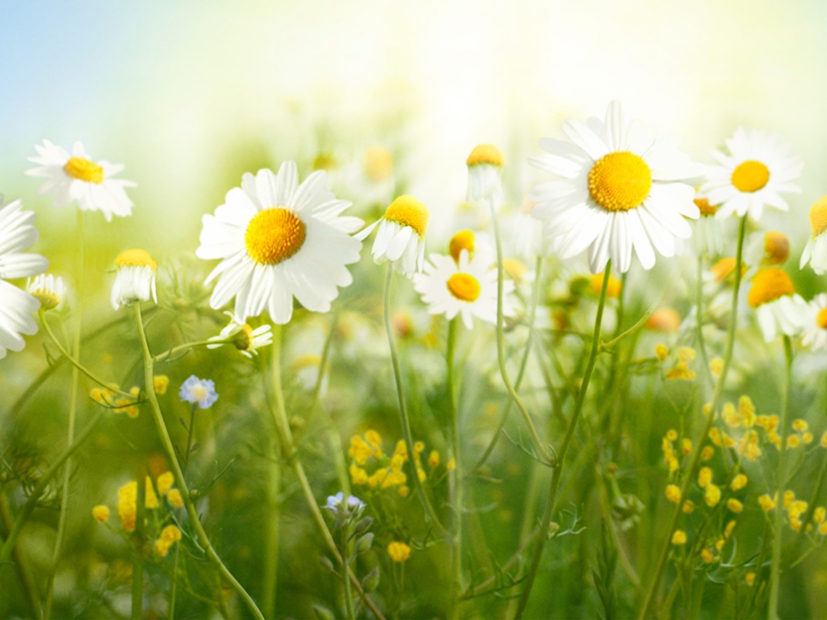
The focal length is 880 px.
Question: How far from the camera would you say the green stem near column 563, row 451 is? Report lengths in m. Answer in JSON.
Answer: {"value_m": 0.163}

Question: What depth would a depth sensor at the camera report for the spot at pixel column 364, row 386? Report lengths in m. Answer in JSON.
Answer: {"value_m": 0.184}

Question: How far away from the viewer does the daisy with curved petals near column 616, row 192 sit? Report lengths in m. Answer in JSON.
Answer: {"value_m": 0.159}

